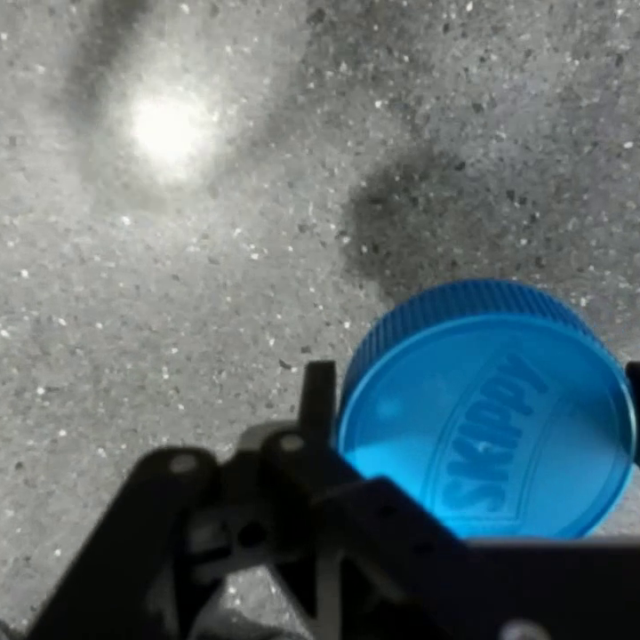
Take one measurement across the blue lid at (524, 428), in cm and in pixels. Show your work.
Real span ≈ 7.0 cm
Endpoints: (370, 332), (622, 490)
Apparent span = √((622 − 370)² + (490 − 332)²) = 297 px
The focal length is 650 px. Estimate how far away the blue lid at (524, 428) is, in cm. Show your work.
Distance = focal length × real span / apparent span = 650 × 7.0 / 297 = 15.3 cm
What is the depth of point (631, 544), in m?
0.10
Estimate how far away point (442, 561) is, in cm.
8.3
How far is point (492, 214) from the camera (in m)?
0.21
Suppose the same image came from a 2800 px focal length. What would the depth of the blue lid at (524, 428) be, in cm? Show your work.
Distance = focal length × real span / apparent span = 2800 × 7.0 / 297 = 66.0 cm
